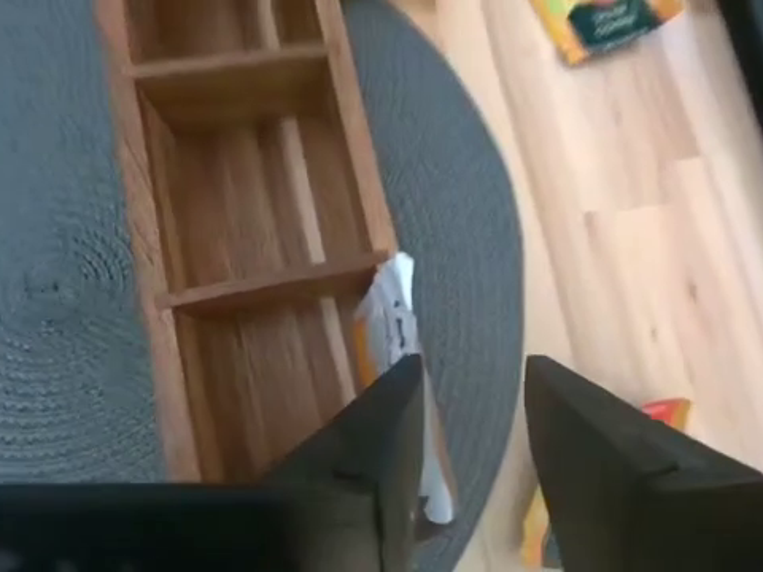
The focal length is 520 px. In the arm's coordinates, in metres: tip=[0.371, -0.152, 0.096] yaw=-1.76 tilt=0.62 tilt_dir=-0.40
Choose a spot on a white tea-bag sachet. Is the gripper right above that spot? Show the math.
White tea-bag sachet: pixel (393, 337)
Spot straight below the gripper: (418, 396)
Offset right in the image ≈ -0.018 m
Offset up in the image ≈ 0.012 m
Image right, in the arm's axes = (cos(yaw), sin(yaw)) = (cos(-1.76), sin(-1.76)) = (-0.188, -0.982)
Image up, in the arm's axes = (-sin(yaw), cos(yaw)) = (0.982, -0.188)
Move = offset right · image right + offset up · image up = -0.018 · (-0.188, -0.982) + 0.012 · (0.982, -0.188) = (0.015, 0.015) m
New position = tip + move = (0.371, -0.152) + (0.015, 0.015) = (0.386, -0.137) m
Distance to move = √(0.015² + 0.015²) = 0.021 m
Lined up (within 0.02 m)? 0.021 ≥ 0.02, so no
